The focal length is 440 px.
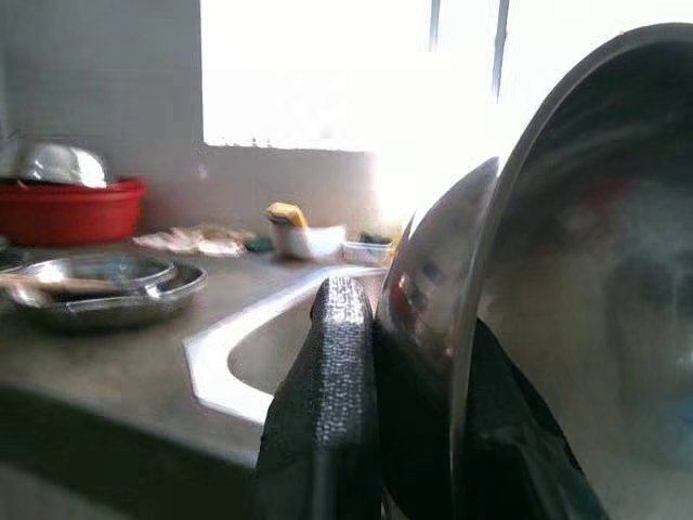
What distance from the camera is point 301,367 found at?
0.07 meters

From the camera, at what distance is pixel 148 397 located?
0.31m

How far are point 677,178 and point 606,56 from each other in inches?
3.62

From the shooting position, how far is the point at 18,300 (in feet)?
1.25

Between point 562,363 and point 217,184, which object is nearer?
point 562,363

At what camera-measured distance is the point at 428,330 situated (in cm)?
6.6

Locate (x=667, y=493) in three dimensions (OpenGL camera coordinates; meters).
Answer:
(0.104, -0.077, -0.141)

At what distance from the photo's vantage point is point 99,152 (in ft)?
3.29

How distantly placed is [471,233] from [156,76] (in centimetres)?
102.0

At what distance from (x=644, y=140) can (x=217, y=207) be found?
871 millimetres

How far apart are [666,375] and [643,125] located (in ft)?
0.29

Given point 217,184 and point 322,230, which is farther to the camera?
point 217,184

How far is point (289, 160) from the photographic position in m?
0.85

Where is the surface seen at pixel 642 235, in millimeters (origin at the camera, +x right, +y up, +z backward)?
(100, 6, -147)

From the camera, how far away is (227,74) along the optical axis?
0.91 meters

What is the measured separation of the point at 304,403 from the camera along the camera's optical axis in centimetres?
6.1

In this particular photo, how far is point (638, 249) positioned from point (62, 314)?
425 millimetres

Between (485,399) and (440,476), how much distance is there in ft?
0.04

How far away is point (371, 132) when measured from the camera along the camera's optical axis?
2.765 ft

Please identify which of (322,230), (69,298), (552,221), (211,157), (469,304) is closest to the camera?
(469,304)

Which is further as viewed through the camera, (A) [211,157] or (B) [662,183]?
(A) [211,157]

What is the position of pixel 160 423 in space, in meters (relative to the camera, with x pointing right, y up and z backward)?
(-0.119, -0.108, -0.280)

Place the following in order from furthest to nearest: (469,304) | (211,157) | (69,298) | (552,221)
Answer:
(211,157), (69,298), (552,221), (469,304)
